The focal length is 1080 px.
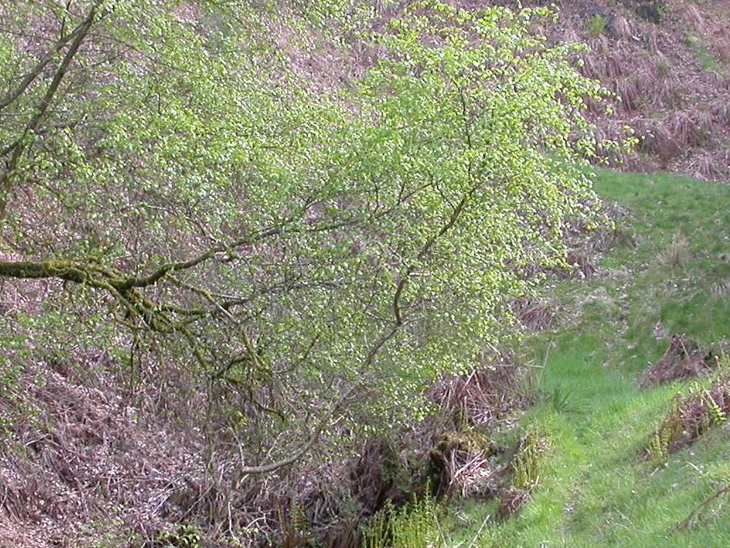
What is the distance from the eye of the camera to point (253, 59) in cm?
974

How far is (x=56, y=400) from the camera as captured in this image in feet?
37.4

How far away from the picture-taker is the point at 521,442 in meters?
12.7

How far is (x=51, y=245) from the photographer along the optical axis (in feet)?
31.6

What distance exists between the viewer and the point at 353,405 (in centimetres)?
980

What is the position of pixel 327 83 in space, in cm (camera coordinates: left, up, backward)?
(47, 237, -1335)

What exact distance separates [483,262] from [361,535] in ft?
12.7

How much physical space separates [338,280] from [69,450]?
12.8ft

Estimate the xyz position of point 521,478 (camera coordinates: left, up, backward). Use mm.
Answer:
(-1630, -2133, -11405)

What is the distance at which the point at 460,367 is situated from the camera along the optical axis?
9.99m

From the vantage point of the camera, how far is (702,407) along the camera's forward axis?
35.0ft

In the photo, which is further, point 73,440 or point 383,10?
point 383,10

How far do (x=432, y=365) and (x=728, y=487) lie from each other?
2.79 m

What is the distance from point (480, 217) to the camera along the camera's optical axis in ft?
29.0

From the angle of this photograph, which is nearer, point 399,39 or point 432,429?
point 399,39

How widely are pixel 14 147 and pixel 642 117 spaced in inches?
730

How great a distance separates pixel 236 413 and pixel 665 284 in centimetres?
1012

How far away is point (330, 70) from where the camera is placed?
47.2 feet

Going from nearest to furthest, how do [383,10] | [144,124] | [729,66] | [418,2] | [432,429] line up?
1. [144,124]
2. [418,2]
3. [432,429]
4. [383,10]
5. [729,66]

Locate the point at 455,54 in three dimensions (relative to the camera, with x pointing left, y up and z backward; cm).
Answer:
(-74, 180, -880)

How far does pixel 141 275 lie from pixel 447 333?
108 inches

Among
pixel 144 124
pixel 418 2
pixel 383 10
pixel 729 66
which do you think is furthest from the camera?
pixel 729 66

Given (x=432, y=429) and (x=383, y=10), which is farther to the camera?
(x=383, y=10)
